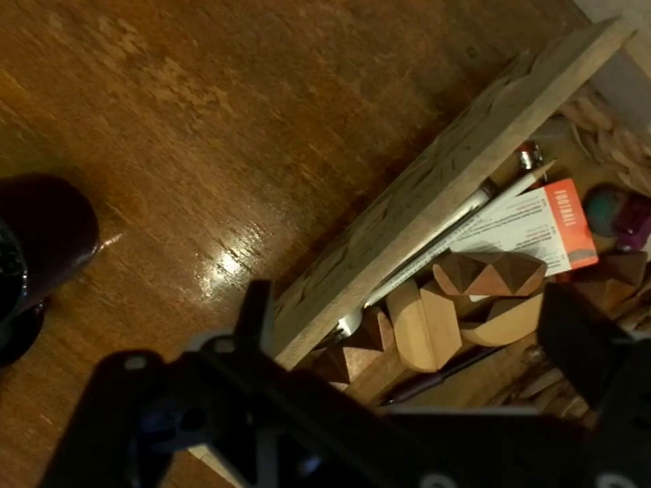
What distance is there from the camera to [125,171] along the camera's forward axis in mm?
346

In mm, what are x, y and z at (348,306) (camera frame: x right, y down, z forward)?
(11, 32, 251)

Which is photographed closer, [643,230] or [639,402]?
[639,402]

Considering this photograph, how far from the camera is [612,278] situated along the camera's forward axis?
13.20 inches

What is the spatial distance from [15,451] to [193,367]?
0.387 m

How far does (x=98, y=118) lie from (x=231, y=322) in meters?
0.173

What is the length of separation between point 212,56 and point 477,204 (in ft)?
0.664

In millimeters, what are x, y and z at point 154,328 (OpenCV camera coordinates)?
(-130, 64, 375)

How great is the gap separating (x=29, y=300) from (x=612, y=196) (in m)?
0.371

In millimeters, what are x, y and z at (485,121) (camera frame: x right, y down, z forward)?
(86, -66, 272)

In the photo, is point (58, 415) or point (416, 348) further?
point (58, 415)

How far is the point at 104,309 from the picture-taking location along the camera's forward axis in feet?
1.214

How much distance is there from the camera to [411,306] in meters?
0.343

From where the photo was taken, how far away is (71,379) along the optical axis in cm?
38.3

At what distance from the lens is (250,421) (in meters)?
0.097

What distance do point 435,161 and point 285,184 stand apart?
0.111m

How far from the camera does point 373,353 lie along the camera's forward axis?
0.350 metres

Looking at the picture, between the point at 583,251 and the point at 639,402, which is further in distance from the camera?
the point at 583,251

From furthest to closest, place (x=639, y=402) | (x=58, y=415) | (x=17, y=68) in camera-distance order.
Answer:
(x=58, y=415) → (x=17, y=68) → (x=639, y=402)

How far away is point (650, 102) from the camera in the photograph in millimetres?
252

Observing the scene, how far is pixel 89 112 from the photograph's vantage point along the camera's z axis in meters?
0.336

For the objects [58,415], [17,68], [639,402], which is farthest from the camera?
[58,415]

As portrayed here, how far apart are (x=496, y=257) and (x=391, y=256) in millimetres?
128
